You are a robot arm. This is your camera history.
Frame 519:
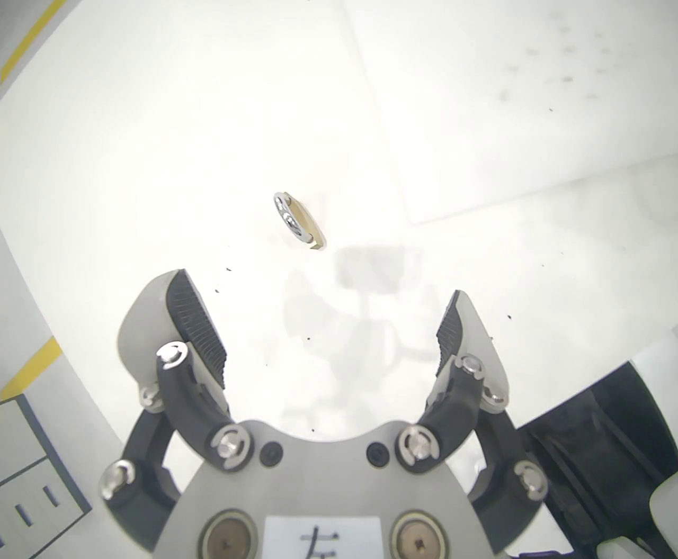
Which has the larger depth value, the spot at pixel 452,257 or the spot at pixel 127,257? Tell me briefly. The spot at pixel 127,257.
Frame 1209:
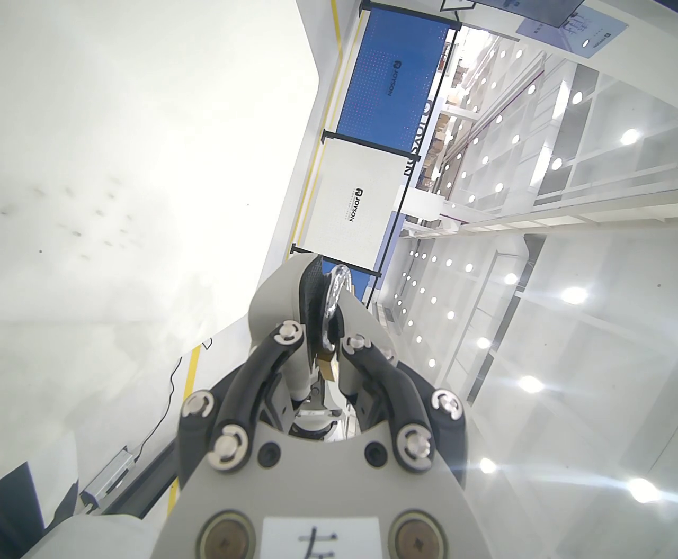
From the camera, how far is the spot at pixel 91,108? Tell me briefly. Somewhere near 16.9 centimeters.
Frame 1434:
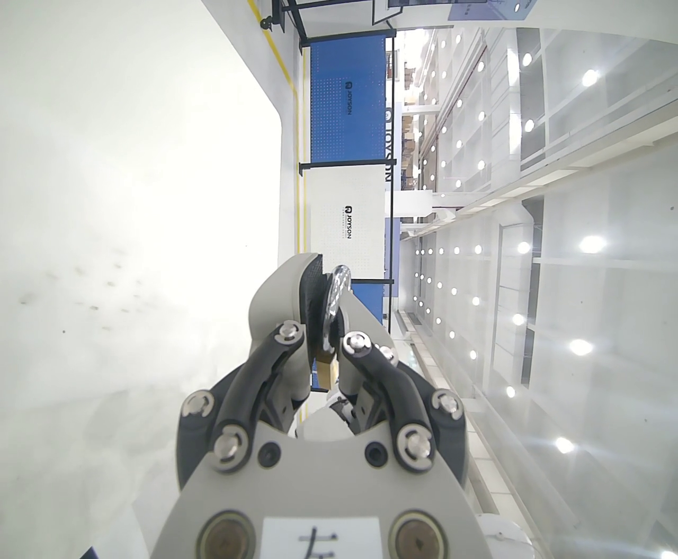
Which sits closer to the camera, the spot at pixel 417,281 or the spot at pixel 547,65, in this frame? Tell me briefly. the spot at pixel 547,65
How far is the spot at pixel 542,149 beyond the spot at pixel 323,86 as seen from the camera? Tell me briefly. Something like 224.6 centimeters.
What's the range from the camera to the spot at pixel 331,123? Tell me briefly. 304.3 centimeters or so.
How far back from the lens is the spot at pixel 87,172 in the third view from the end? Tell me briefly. 24.0 centimeters or so.
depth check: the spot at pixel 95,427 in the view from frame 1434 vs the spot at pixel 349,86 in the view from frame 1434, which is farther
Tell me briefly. I'd go with the spot at pixel 349,86 in the view from frame 1434.
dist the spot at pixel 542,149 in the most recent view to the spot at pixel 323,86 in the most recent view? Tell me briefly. About 526.0 centimeters apart.
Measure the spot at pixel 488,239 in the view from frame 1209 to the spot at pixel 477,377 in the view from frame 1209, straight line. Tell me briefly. Best guess: 399.9 centimeters.
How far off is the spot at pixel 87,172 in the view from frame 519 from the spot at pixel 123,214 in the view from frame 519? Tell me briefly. Looks like 6.2 centimeters.
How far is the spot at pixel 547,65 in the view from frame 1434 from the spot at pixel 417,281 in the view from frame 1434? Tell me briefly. Looks like 700.1 centimeters.
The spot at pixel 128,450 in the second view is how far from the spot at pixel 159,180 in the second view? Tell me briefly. They're about 183.7 centimeters apart.
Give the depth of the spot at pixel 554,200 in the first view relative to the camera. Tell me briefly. It's 18.8 centimeters away.
